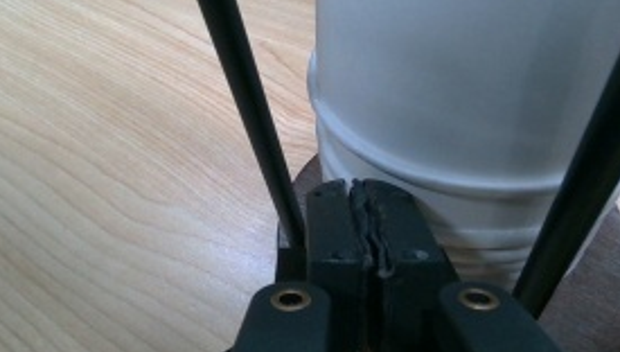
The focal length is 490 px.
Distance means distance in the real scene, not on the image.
The distance from point (413, 256) to point (246, 172) is 12.3 centimeters.
Judging by eye, point (186, 262) is 16.9 centimeters from the camera.
Looking through the camera, point (479, 310) is about 6.9 centimeters away.
The estimated depth of point (386, 251) from the camera is 7.9 centimeters.
